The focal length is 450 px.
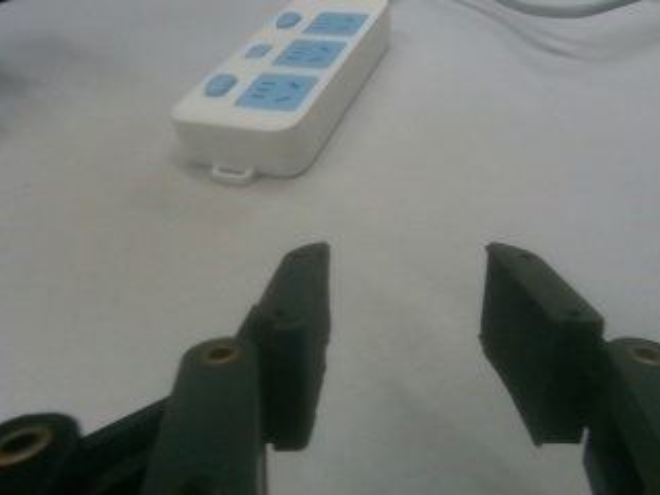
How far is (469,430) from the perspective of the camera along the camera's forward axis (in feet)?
0.442

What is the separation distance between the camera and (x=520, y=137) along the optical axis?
9.01 inches

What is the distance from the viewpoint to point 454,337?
15.7cm

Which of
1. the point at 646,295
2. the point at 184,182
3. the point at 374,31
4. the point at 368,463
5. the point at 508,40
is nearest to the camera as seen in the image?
the point at 368,463

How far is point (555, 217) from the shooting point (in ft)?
0.616

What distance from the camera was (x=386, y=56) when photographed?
1.002 feet

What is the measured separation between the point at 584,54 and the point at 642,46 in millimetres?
41

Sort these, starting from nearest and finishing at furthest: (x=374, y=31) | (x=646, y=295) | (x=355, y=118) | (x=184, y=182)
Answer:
(x=646, y=295)
(x=184, y=182)
(x=355, y=118)
(x=374, y=31)

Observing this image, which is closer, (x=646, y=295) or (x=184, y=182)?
(x=646, y=295)

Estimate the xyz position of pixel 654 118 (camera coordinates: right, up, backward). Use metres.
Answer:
(0.175, 0.070, -0.226)

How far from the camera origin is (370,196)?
0.211 meters

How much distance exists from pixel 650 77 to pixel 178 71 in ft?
1.012

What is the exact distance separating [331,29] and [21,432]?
26.6cm

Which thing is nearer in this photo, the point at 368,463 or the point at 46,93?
the point at 368,463

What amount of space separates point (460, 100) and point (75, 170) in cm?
22.0

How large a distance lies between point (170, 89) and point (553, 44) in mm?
261

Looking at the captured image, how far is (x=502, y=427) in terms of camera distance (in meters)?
0.134

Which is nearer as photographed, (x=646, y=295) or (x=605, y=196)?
(x=646, y=295)

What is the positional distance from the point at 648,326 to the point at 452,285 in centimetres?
7.0

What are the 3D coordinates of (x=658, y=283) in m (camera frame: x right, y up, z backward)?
(0.125, -0.014, -0.159)

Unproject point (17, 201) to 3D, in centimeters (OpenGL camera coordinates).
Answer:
(-15.9, 2.4, -24.2)

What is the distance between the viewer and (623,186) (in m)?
0.195

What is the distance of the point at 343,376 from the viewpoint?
6.01 inches
